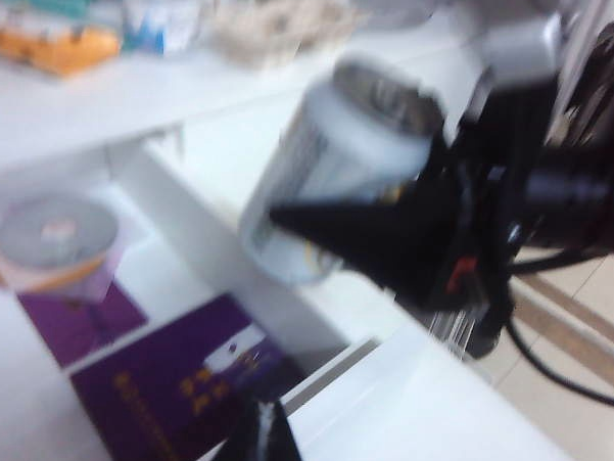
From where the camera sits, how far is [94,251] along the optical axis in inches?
19.33

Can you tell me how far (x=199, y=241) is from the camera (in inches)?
17.92

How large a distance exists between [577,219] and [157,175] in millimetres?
381

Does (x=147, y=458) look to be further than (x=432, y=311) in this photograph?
Yes

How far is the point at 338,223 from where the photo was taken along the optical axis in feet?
0.689

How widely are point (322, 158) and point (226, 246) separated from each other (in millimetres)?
232

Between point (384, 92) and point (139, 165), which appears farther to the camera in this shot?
point (139, 165)

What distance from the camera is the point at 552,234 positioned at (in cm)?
22.1

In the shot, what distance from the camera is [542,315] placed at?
5.377 feet

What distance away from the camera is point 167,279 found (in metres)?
0.486

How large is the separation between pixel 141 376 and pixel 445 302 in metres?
0.287

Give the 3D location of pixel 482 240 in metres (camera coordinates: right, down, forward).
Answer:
(0.070, 0.004, 0.184)

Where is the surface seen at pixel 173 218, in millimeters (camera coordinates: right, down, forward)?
(-139, -13, 484)

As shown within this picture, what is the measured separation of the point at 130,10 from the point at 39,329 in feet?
1.096

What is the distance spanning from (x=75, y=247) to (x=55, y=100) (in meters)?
0.145

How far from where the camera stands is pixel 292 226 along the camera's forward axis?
219mm

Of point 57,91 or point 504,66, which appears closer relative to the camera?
point 504,66

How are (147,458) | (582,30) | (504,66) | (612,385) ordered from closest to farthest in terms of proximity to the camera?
1. (504,66)
2. (147,458)
3. (582,30)
4. (612,385)

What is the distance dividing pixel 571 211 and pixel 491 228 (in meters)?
0.059

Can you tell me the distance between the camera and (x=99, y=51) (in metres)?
0.482

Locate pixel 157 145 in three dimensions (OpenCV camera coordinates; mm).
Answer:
(-150, -85, 469)

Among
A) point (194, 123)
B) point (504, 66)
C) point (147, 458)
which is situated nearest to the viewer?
point (504, 66)

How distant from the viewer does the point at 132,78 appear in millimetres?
484
